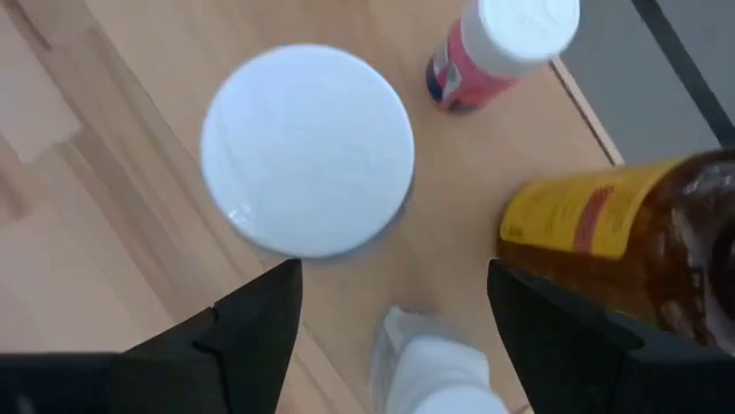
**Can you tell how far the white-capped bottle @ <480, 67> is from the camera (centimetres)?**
About 15.0 cm.

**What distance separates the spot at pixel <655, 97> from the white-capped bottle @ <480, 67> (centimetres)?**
About 133.9 cm.

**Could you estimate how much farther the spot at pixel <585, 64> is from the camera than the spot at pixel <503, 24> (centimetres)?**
About 99.1 cm.

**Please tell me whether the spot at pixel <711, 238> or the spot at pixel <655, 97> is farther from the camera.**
The spot at pixel <655, 97>.

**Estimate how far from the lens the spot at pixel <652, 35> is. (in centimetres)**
About 114.2 cm.

